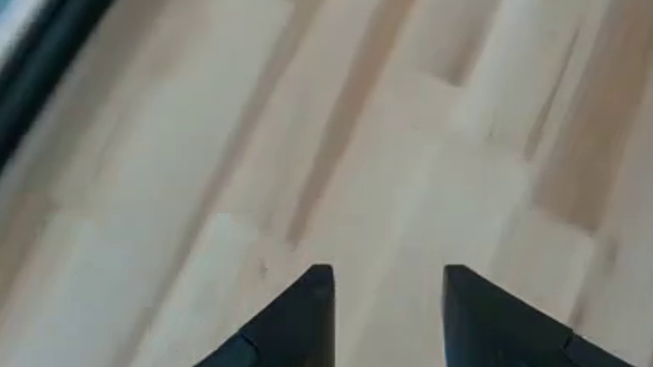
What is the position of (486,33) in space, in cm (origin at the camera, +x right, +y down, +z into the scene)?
(8.8, -8.2, 30.1)

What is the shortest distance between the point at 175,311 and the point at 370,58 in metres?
0.159

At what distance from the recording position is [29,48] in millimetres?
268

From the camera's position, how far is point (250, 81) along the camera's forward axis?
28.5 cm

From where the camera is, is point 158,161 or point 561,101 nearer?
point 158,161

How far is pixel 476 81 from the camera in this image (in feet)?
0.963

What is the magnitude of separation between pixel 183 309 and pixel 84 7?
0.158 meters

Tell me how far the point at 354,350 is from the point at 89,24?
0.208 meters

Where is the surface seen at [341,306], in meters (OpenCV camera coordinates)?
(0.007, 0.058, 0.259)

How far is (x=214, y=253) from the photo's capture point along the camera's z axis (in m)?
0.262

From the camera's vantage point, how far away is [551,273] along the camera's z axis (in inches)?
10.61

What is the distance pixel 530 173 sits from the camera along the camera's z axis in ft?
0.926

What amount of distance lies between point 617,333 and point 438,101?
0.479 feet

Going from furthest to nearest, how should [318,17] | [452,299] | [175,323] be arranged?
[318,17] > [175,323] > [452,299]

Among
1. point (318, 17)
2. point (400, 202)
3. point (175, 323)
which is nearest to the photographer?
point (175, 323)

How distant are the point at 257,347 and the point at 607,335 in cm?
24.9

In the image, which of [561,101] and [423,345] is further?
[561,101]

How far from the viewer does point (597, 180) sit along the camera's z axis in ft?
0.931

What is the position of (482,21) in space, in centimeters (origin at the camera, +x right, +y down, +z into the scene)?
(8.6, -8.9, 30.3)

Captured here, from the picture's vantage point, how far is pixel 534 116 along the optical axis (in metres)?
0.291

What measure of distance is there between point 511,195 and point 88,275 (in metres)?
0.208

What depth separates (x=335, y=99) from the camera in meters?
0.286
